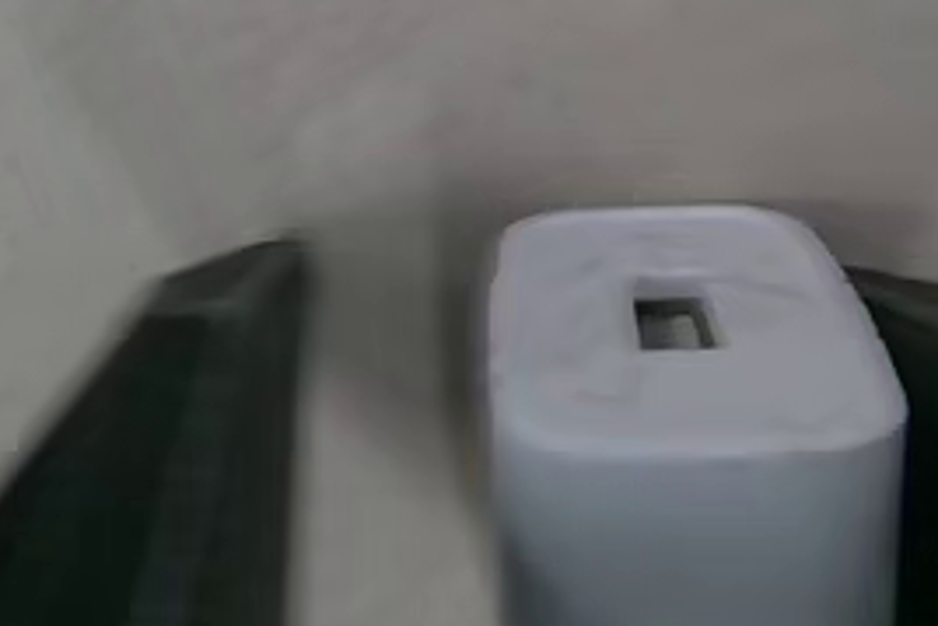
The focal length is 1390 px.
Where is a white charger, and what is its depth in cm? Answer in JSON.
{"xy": [694, 491], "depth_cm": 7.5}
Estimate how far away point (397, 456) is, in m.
0.11
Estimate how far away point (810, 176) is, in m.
0.10
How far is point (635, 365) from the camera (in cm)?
8.2
